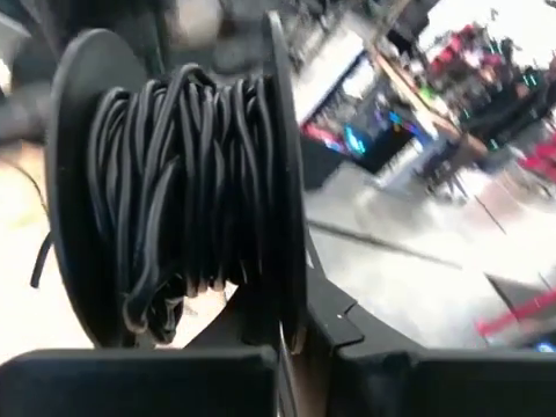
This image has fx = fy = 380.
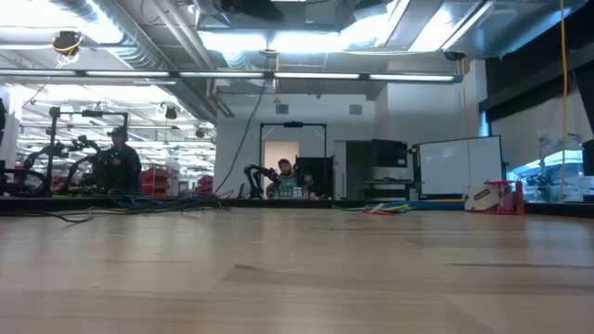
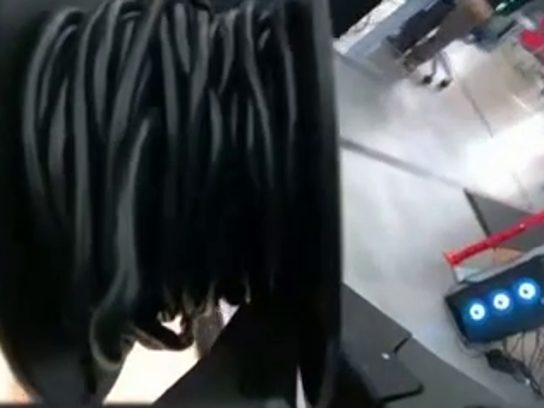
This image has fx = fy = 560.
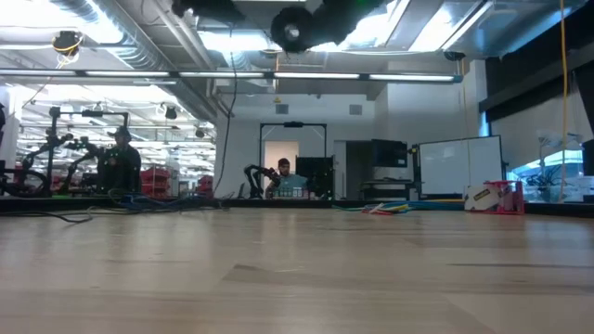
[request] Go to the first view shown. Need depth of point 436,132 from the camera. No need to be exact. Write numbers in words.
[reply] Ten feet
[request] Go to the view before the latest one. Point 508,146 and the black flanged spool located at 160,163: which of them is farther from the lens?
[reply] Point 508,146
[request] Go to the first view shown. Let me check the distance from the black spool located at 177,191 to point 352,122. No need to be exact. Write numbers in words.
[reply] Twelve feet
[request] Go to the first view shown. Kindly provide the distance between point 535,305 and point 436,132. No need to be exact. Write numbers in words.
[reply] Five feet
